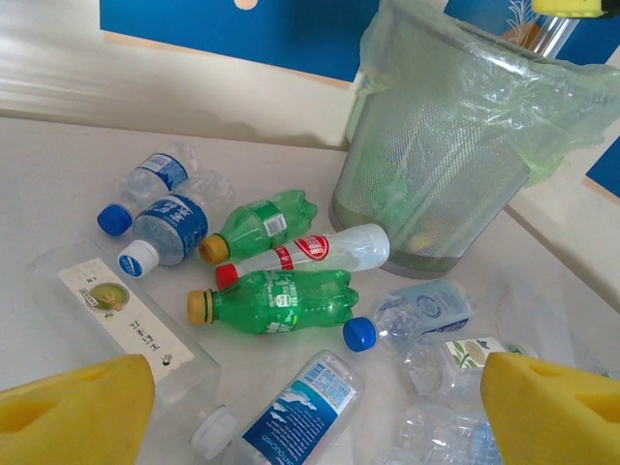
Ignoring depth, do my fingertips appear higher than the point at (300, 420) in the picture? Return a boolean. True.
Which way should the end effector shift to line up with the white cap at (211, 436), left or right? The answer is left.
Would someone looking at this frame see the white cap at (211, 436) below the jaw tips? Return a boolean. True.
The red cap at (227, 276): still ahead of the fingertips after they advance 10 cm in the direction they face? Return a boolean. true
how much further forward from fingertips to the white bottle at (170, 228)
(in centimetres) Roughly 26.1 cm.
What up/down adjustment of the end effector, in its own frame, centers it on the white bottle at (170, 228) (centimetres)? The gripper's vertical error to the white bottle at (170, 228), expressed in its own frame, is 8.3 cm down.
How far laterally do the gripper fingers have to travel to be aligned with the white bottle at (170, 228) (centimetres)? Roughly 13.8 cm left for the white bottle at (170, 228).
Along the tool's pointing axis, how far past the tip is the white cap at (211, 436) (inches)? Roughly 3.9 in ahead of the tips.
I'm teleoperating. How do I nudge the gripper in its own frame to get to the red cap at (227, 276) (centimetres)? The TCP reaches the red cap at (227, 276) after a tool-frame translation of 8.7 cm left, 13.3 cm down and 25.4 cm forward.
